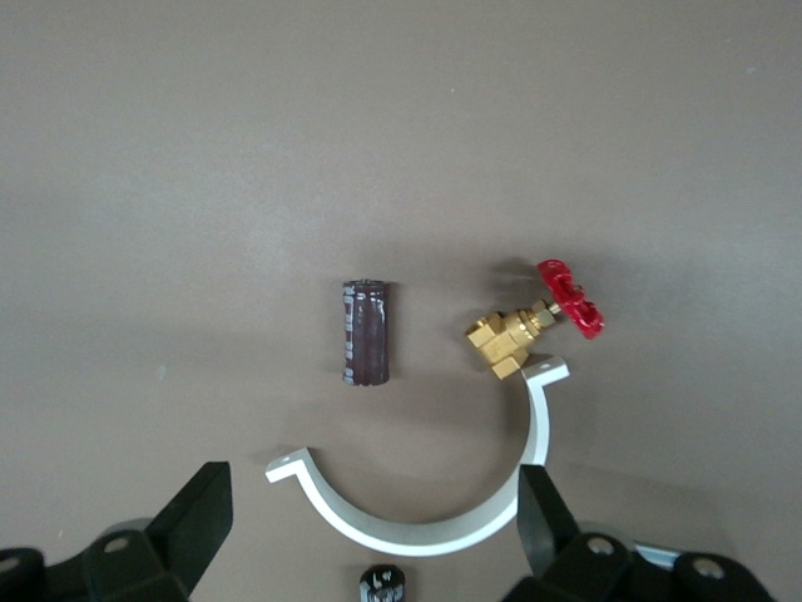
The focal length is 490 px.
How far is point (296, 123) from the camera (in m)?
0.30
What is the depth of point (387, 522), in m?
0.33
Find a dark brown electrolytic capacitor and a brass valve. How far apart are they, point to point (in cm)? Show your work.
Dark brown electrolytic capacitor: pixel (364, 295), depth ≈ 28.5 cm
Brass valve: pixel (503, 337), depth ≈ 28.8 cm
Gap in the image plane ≈ 8.6 cm
Depth gap = 28.8 - 28.5 = 0.3 cm
Distance = sqrt(gap in the image plane^2 + depth gap^2) = sqrt(8.6^2 + 0.3^2) = 8.6 cm
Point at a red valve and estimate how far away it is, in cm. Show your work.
Location: (569, 295)
Edges: (545, 261), (597, 335)
Span in pixels = sqrt((597 - 545)^2 + (335 - 261)^2) = 90 px
Actual span ≈ 5.1 cm
Distance = focal length * actual span / span in pixels = 490 * 5.1 / 90 = 27.8 cm
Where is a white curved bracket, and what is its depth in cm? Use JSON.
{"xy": [449, 536], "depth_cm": 31.1}
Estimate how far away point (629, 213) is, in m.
0.30
